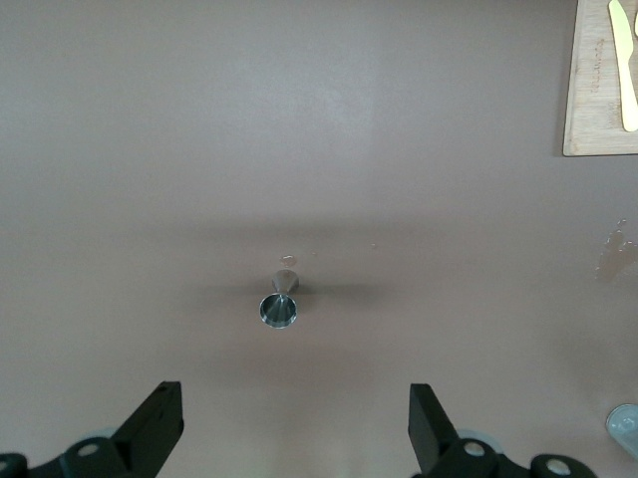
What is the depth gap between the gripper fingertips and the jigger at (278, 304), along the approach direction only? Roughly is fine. 33 centimeters
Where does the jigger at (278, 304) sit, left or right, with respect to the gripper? left
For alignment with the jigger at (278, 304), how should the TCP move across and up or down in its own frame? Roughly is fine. 5 centimeters to the left, 5 centimeters down
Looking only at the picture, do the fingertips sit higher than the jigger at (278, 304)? no
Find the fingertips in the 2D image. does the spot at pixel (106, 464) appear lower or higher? lower
